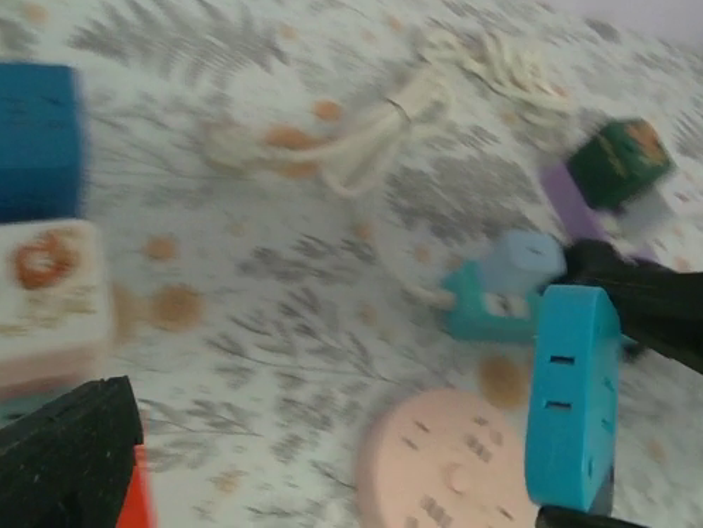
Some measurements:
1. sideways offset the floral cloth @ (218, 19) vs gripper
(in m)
For the floral cloth @ (218, 19): 0.156 m left.
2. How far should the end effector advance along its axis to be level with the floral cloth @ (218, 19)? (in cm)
Close to 41.8 cm.
